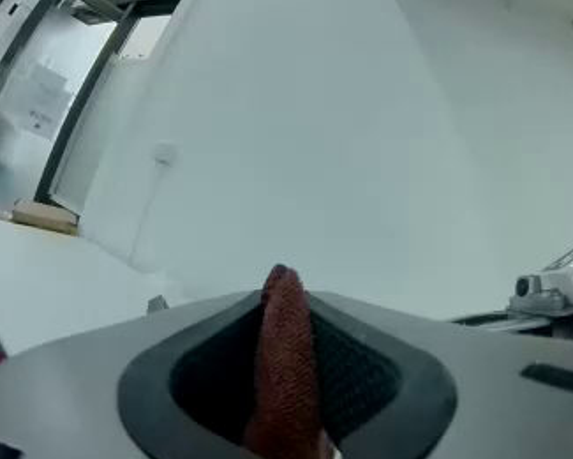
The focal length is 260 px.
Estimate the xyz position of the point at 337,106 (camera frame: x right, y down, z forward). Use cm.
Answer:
(20.2, -45.9, 93.0)

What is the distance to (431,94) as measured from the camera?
0.863 meters

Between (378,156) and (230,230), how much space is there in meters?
0.597

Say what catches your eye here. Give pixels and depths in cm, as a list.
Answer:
- cloth (281, 380): 8.3 cm

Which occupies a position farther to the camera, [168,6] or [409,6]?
[168,6]

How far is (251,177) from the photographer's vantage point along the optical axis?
97.3cm

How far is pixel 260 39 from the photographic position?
40.01 inches

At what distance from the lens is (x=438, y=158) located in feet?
2.786

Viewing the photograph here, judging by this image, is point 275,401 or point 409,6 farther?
point 409,6

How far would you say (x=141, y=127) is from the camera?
109.5 cm

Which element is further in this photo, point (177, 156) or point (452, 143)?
point (177, 156)

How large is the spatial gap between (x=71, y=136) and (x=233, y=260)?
1.773 m

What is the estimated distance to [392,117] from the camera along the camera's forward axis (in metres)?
0.887

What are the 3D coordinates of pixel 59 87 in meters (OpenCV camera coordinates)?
(-2.049, -1.156, 1.669)

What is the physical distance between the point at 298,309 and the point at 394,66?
1.127 meters

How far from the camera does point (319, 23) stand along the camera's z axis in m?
0.967

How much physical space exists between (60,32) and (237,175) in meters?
3.032

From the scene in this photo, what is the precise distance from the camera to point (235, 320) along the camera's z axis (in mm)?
87
